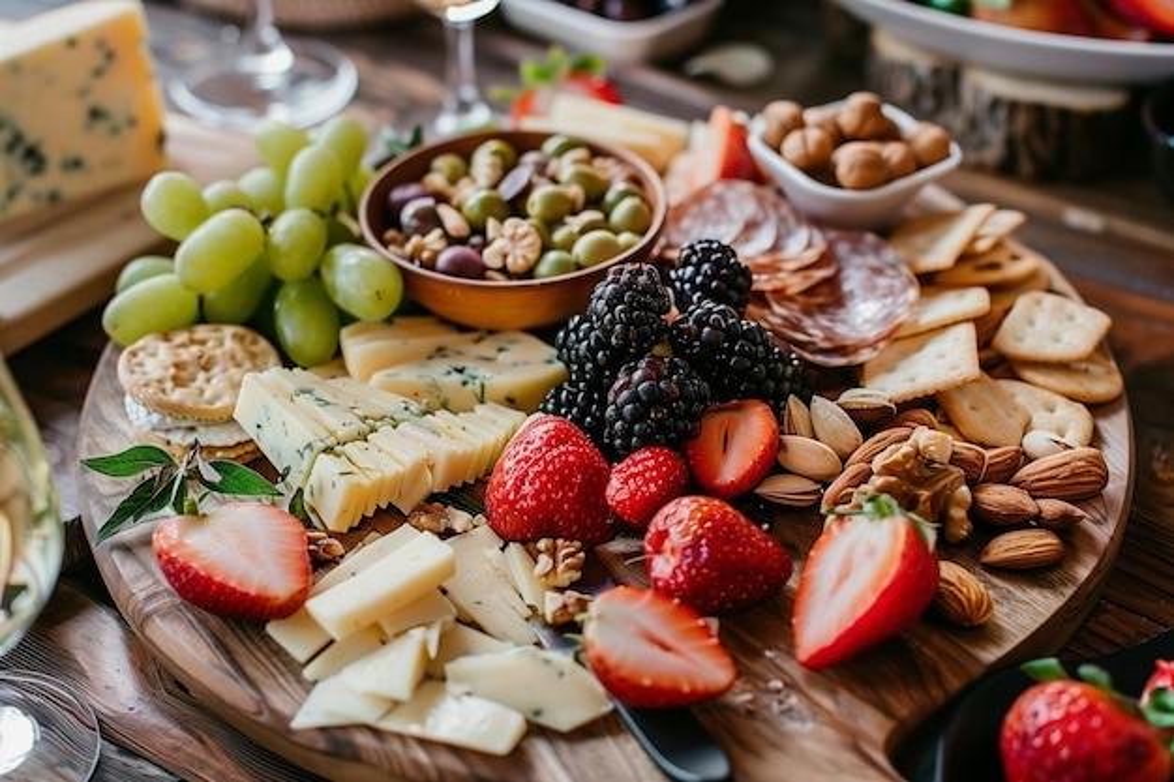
**Can you estimate how wide the cured meat slice at pixel <842, 302> actually is?
[A] 12.1 cm [B] 6.0 cm**
B

**How wide does the hand have to open to take the grape bunch at pixel <263, 246>?
[A] 5.1 cm [B] 11.0 cm**
B

**What's the end-to-end length of the nut pile at pixel <852, 141>?
[A] 8.0 cm [B] 4.0 cm**
A

**Estimate depth: the white ceramic bowl at pixel <850, 199>.
[A] 81.5 cm [B] 159.2 cm [C] 311.1 cm [D] 41.7 cm**
A

